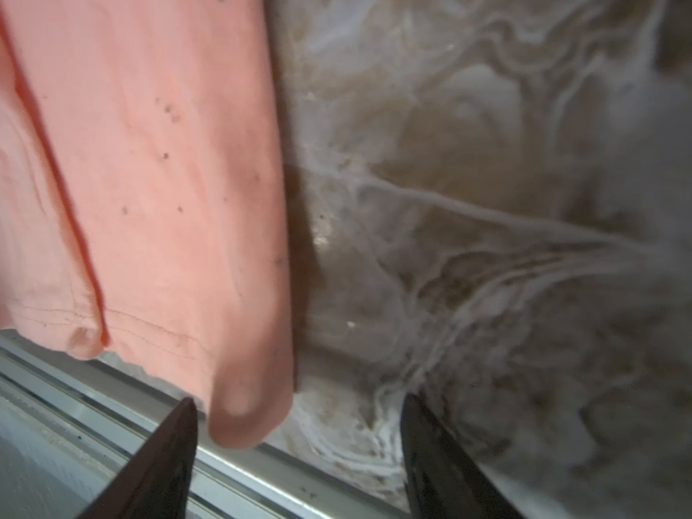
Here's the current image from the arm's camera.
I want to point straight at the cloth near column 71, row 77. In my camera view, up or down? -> Up.
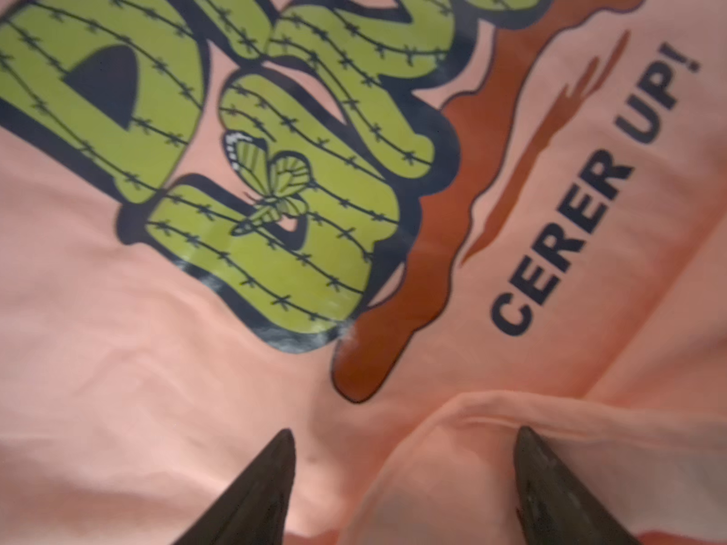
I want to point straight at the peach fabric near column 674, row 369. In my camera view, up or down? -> Up.
